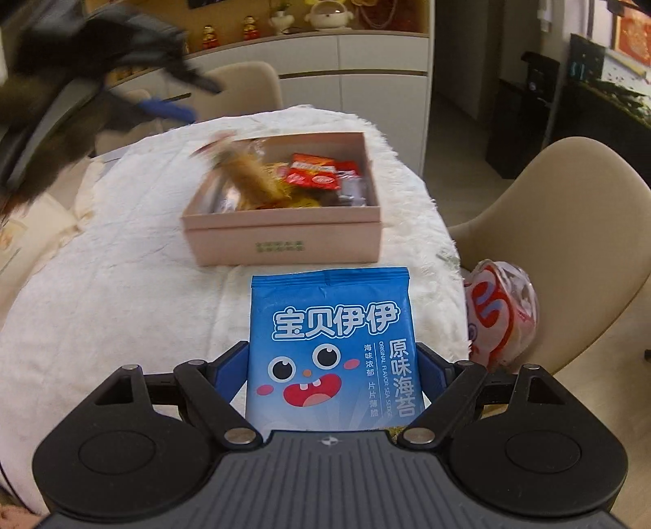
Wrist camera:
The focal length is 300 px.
I need to know which of the spot at x=511, y=139 and the spot at x=213, y=374 is farther from the camera.
Answer: spot at x=511, y=139
I want to know how far the spot at x=427, y=514 is from the camera. Answer in cm. Number only.
Answer: 3.5
How far into the scene is the spot at x=569, y=274, counting from the camera (cm)? Number only.
Answer: 38.9
Which is farther from the spot the photo was taken from, the spot at x=289, y=366 or the spot at x=276, y=285?
Answer: spot at x=276, y=285
Please tell me the depth of the spot at x=167, y=127 as seen from the camera. Answer in cm. Number only.
Answer: 125.7
